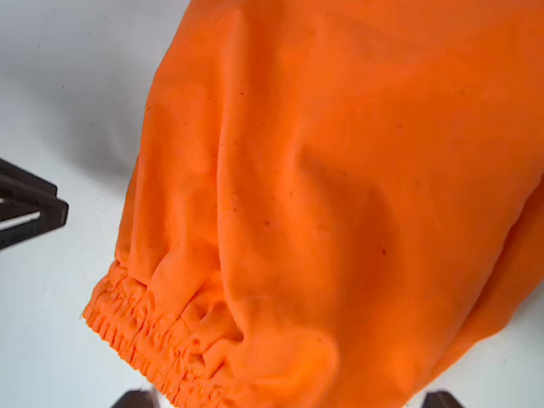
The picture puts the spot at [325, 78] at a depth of 9 inches.
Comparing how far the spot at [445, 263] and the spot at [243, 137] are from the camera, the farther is the spot at [243, 137].
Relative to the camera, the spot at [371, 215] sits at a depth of 8 inches.
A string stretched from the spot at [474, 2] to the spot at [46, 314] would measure 14 inches.
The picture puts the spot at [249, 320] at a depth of 7 inches.
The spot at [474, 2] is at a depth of 8 inches.
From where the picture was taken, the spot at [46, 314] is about 13 inches away.
